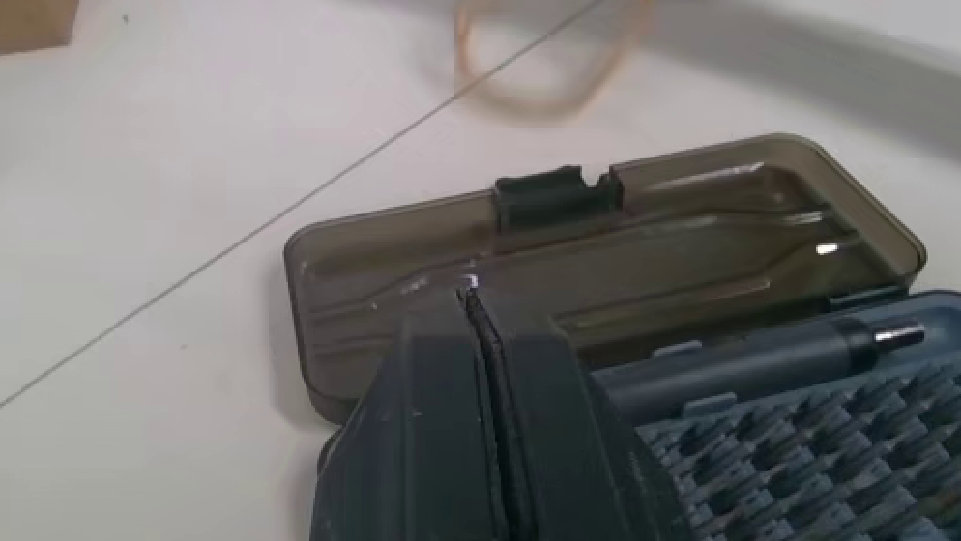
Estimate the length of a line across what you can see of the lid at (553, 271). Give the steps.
Actual size ≈ 20.6 cm
Endpoints: (295, 329), (876, 201)
Size in the image = √((876 - 295)² + (329 - 201)²) = 595 px
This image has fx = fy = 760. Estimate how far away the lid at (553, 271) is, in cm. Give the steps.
Depth = focal length · actual size / size in the image = 760 · 20.6 / 595 = 26.3 cm
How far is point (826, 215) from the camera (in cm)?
26.0
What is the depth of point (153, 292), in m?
0.274
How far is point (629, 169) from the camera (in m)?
0.285
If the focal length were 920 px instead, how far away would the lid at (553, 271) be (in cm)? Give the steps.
Depth = focal length · actual size / size in the image = 920 · 20.6 / 595 = 31.9 cm
